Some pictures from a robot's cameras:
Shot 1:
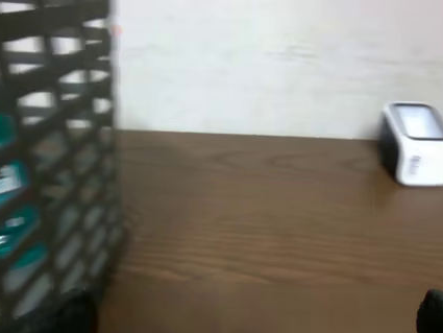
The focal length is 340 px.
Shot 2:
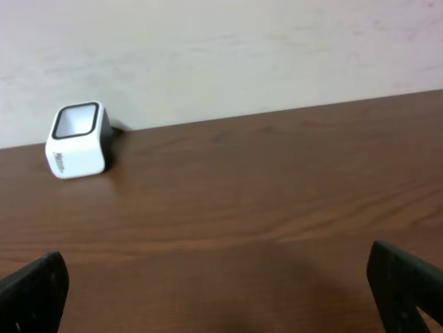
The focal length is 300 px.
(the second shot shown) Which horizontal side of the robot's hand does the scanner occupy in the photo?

Left.

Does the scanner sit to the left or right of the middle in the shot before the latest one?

Right.

